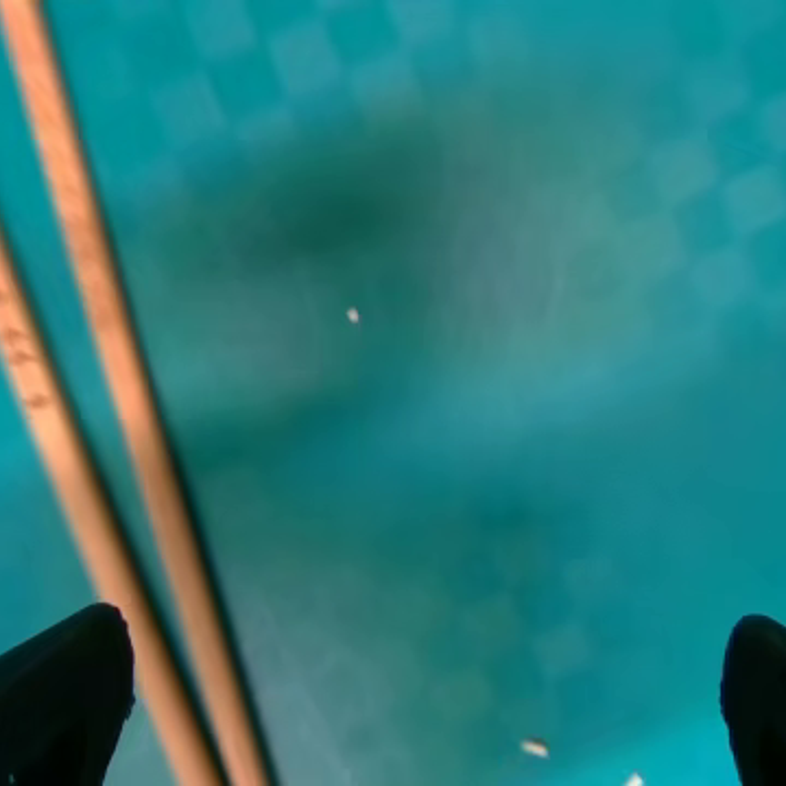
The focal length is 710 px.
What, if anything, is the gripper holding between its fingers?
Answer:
The gripper is not holding anything.
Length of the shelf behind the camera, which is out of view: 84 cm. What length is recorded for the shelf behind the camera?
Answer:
The recorded length of the shelf is 84 cm.
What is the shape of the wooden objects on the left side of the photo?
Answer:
They are long, thin and straight.
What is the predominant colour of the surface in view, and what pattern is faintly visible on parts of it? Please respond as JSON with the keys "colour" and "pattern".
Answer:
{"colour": "teal", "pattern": "checkered"}
How far should the end effector advance along its axis to be level with the chopsticks near (x=60, y=415)?
Answer:
5.6 centimeters
